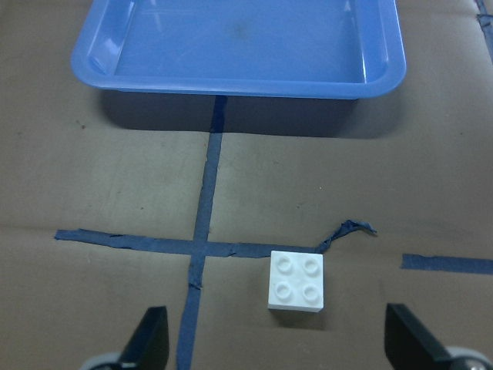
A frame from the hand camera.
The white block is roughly 3.2cm across.
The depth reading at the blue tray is 32.4cm.
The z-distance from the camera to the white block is 21.4cm.
